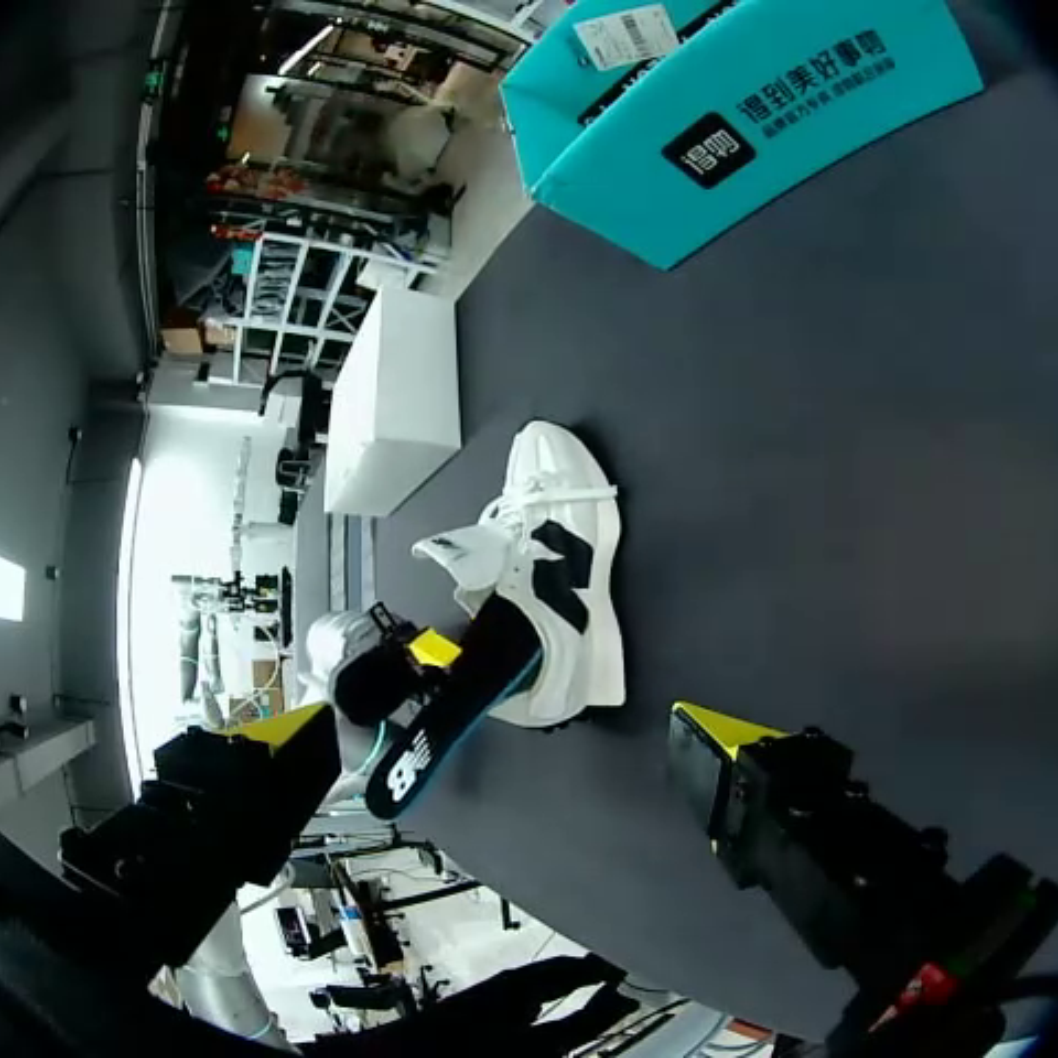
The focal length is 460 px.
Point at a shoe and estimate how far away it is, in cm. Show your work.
Pixel: (543, 545)
Edges: (502, 496), (605, 706)
Size in the image = sqrt((605 - 502)^2 + (706 - 496)^2) = 234 px
Real size ≈ 20.7 cm
Distance = focal length * real size / size in the image = 460 * 20.7 / 234 = 40.7 cm
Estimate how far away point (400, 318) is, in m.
0.68
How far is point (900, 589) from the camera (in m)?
0.20
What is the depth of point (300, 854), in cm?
160.1
